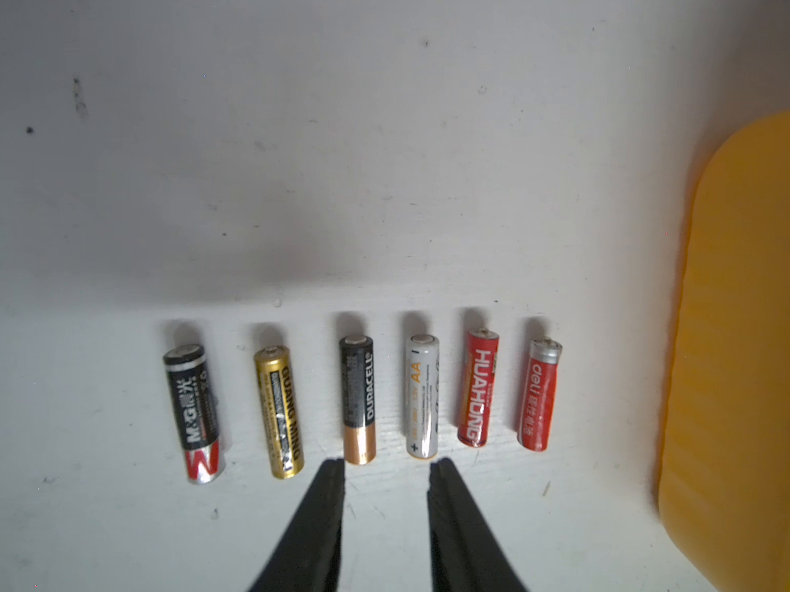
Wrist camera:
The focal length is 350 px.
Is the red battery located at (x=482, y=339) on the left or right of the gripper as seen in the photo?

right

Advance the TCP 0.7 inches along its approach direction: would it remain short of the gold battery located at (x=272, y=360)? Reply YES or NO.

YES

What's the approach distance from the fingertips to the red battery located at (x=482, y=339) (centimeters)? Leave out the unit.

5.7

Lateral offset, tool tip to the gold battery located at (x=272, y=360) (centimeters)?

4.4 to the left

